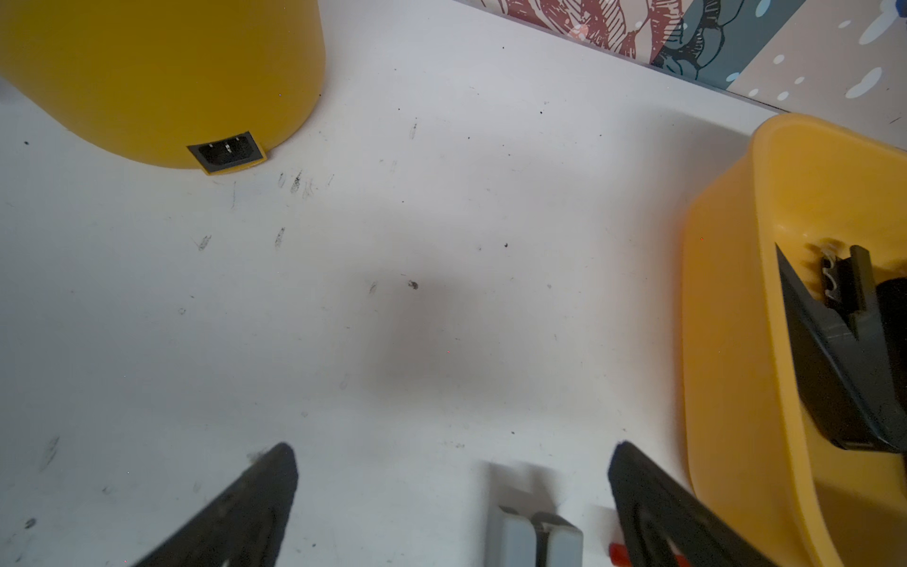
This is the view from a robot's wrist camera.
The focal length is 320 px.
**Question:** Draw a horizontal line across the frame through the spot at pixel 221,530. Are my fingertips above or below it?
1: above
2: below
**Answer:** 1

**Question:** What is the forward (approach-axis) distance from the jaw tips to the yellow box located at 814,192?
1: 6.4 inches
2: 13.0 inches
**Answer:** 1

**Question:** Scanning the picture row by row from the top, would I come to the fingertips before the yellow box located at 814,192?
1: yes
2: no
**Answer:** 2

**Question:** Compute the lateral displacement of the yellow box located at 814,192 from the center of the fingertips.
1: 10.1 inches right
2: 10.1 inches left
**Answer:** 1

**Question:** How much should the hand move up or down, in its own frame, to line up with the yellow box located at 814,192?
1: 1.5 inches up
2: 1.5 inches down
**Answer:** 1

